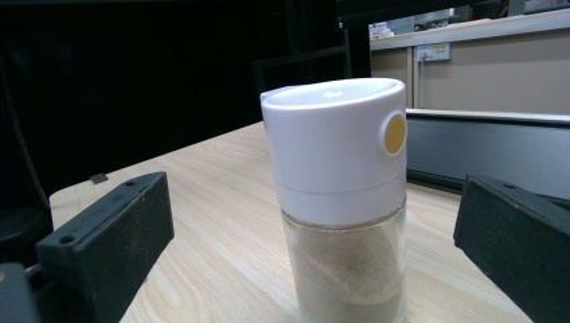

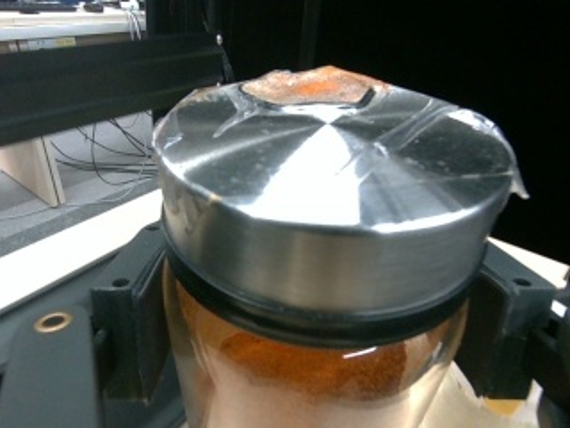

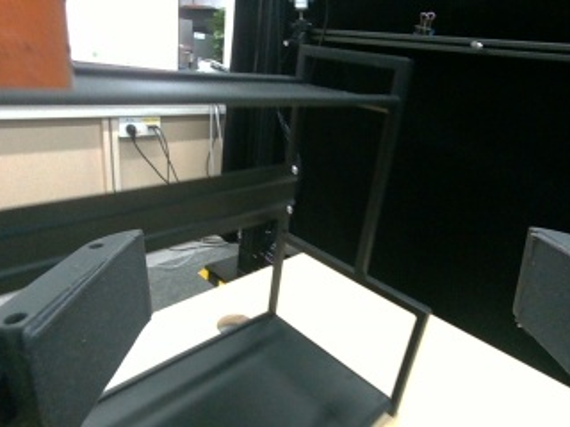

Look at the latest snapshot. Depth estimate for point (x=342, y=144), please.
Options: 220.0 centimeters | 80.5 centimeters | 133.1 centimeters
133.1 centimeters
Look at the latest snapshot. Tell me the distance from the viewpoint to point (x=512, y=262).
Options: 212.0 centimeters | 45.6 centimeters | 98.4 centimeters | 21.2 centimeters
98.4 centimeters
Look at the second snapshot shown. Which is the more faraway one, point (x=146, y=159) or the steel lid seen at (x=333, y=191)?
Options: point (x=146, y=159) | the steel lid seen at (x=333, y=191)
point (x=146, y=159)
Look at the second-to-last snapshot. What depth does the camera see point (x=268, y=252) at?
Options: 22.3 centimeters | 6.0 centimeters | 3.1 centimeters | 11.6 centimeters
6.0 centimeters
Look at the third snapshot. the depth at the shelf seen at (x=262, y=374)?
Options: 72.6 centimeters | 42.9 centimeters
42.9 centimeters
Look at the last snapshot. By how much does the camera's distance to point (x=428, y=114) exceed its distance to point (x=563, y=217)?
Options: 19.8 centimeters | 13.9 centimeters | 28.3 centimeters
19.8 centimeters
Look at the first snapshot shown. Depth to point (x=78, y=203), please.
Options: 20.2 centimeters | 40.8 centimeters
40.8 centimeters
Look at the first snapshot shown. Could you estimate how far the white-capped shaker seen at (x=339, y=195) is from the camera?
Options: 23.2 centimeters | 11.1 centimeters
11.1 centimeters
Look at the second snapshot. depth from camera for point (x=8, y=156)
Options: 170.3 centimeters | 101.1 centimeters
170.3 centimeters
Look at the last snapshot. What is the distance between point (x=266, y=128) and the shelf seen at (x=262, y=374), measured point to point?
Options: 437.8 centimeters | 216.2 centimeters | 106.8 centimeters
106.8 centimeters
